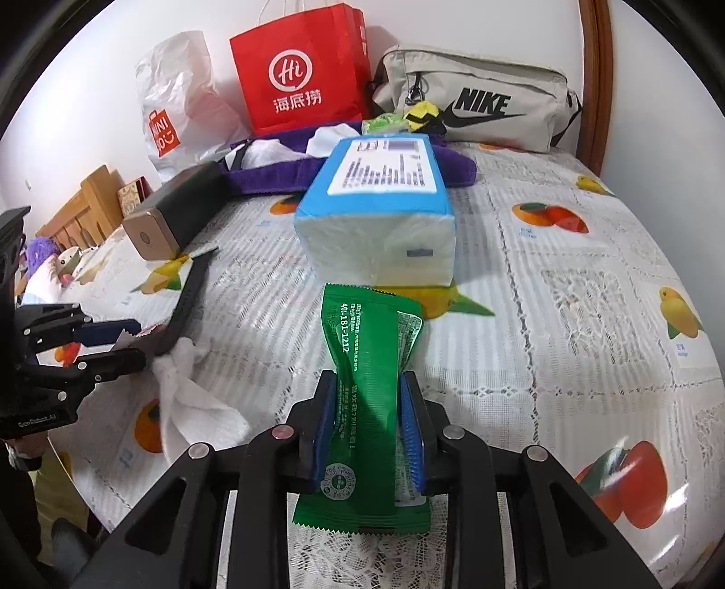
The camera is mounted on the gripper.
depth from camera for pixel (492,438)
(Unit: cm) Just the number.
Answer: 10.6
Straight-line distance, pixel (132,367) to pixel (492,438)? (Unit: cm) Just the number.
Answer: 21.4
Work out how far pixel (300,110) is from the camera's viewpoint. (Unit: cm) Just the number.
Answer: 40.3
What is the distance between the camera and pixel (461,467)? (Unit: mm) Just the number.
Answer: 62
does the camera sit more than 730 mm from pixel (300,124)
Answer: no
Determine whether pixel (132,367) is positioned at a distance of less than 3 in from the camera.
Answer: no
